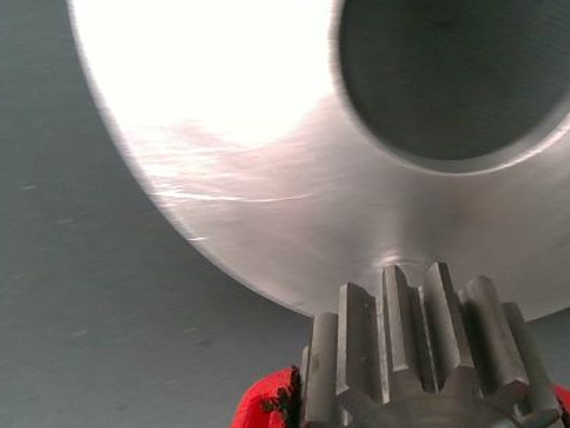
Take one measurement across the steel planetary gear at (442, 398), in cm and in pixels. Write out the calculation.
Actual size: about 3.6 cm
Edge pixels: (302, 419), (550, 382)
Size in pixels = sqrt((550 - 302)^2 + (419 - 382)^2) = 251 px
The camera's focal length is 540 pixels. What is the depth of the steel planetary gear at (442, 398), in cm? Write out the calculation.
Distance from the camera = focal length * actual size / size in pixels = 540 * 3.6 / 251 = 7.7 cm
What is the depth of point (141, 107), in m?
0.10
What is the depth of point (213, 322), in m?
0.13
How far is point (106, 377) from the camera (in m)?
0.14
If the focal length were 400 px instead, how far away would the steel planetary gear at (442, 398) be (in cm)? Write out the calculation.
Distance from the camera = focal length * actual size / size in pixels = 400 * 3.6 / 251 = 5.7 cm
